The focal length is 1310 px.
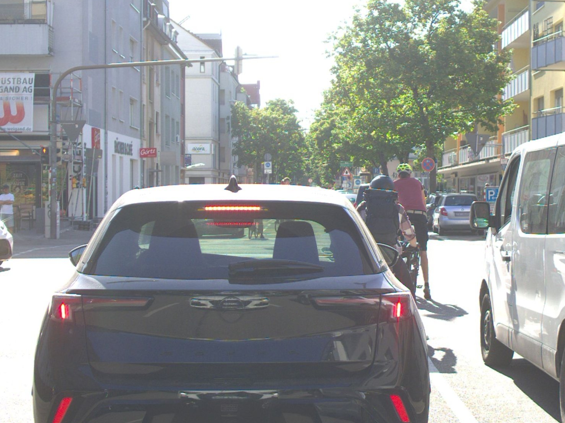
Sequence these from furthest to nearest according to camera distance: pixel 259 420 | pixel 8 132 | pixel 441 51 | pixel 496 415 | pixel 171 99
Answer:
1. pixel 171 99
2. pixel 441 51
3. pixel 8 132
4. pixel 496 415
5. pixel 259 420

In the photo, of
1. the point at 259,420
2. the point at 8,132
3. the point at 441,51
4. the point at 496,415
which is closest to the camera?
the point at 259,420

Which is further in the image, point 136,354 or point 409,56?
point 409,56

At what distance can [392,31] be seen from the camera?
55932 millimetres

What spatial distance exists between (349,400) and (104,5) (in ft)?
150

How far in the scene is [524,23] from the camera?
226 feet

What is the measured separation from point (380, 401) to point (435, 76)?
161 ft

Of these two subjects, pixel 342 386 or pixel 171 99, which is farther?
pixel 171 99

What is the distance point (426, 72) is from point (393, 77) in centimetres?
244

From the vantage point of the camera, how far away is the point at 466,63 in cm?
5345

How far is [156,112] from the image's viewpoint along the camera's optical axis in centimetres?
6744

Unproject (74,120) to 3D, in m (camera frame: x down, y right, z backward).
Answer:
(-2.82, -6.50, -40.96)

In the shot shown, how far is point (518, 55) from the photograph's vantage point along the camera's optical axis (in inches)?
2283

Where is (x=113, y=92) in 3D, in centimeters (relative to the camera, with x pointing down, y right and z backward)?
(-468, -669, -5196)

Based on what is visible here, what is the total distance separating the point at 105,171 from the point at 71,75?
383 cm

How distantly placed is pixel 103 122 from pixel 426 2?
16261 mm

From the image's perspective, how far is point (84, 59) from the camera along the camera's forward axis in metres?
47.9

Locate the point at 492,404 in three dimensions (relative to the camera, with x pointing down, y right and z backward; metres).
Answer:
(1.38, 1.51, -9.38)

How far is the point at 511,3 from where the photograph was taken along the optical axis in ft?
234

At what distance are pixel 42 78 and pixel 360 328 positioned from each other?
135 ft

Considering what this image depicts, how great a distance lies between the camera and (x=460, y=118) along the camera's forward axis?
2302 inches

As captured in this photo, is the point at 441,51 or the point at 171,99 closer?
the point at 441,51

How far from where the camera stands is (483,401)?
947cm
